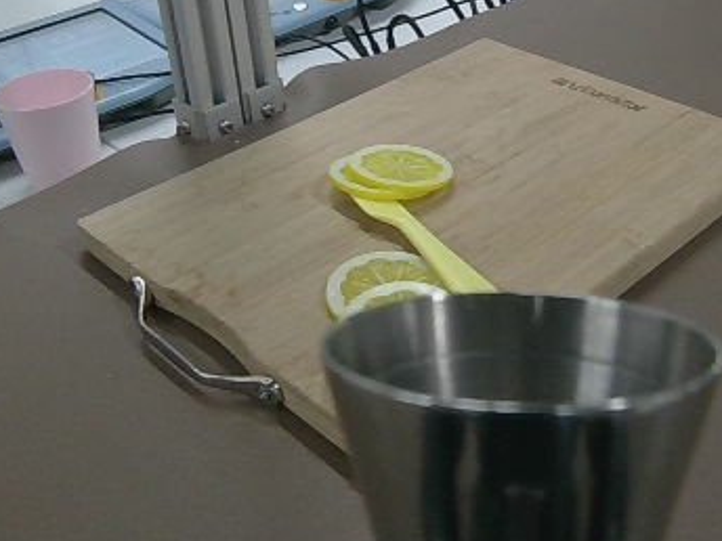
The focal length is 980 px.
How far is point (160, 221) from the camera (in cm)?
51.4
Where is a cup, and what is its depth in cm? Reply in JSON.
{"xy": [45, 107], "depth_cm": 72.5}
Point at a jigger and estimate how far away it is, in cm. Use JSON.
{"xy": [521, 428], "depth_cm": 10.7}
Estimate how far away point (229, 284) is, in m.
0.464
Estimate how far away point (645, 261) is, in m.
0.482
